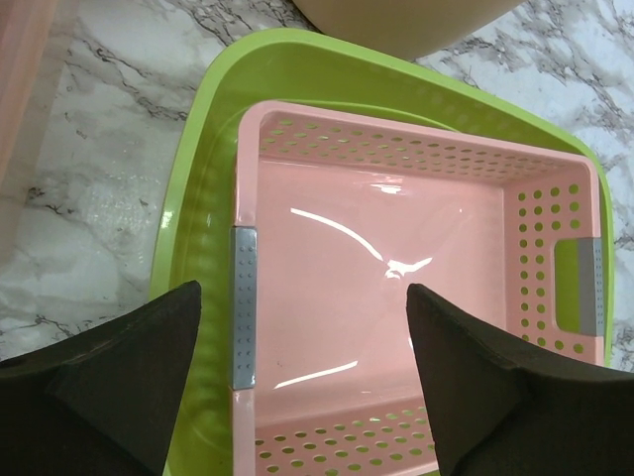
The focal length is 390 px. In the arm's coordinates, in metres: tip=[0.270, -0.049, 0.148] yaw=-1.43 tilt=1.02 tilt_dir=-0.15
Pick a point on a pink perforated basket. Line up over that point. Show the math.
Pink perforated basket: at (358, 207)
Going straight down, the gripper lands at: (265, 288)
Error right in the picture ≈ 0.103 m
Error up in the picture ≈ 0.061 m
Picture right, in the arm's axes = (cos(yaw), sin(yaw)) = (cos(-1.43), sin(-1.43)) = (0.140, -0.990)
Picture up, in the arm's axes = (-sin(yaw), cos(yaw)) = (0.990, 0.140)
Move = error right × picture right + error up × picture up = 0.103 × (0.140, -0.990) + 0.061 × (0.990, 0.140) = (0.075, -0.093) m
New position = tip + move = (0.270, -0.049) + (0.075, -0.093) = (0.345, -0.142) m
Distance to move = √(0.075² + (-0.093)²) = 0.119 m
Lined up already (within 0.02 m)? 0.119 ≥ 0.02, so no
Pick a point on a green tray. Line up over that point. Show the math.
Green tray: at (289, 64)
Going straight down, the gripper lands at: (265, 288)
Error right in the picture ≈ 0.018 m
Error up in the picture ≈ 0.130 m
Picture right, in the arm's axes = (cos(yaw), sin(yaw)) = (cos(-1.43), sin(-1.43)) = (0.140, -0.990)
Picture up, in the arm's axes = (-sin(yaw), cos(yaw)) = (0.990, 0.140)
Move = error right × picture right + error up × picture up = 0.018 × (0.140, -0.990) + 0.130 × (0.990, 0.140) = (0.131, 0.000) m
New position = tip + move = (0.270, -0.049) + (0.131, 0.000) = (0.401, -0.049) m
Distance to move = √(0.131² + 0.000²) = 0.131 m
Lined up already (within 0.02 m)? 0.131 ≥ 0.02, so no
